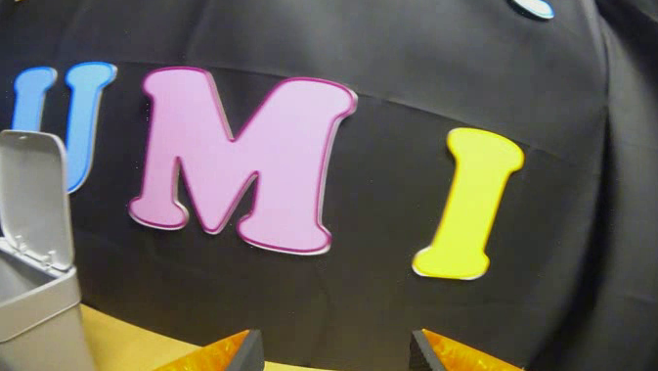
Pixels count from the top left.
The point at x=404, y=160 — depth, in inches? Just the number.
18.9
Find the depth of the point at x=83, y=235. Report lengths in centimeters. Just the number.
47.3
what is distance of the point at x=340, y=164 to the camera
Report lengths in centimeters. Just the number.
47.2
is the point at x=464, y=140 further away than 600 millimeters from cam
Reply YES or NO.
NO
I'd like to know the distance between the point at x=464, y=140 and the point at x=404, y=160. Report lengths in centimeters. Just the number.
11.5
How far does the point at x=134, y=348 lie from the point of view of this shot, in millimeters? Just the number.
466
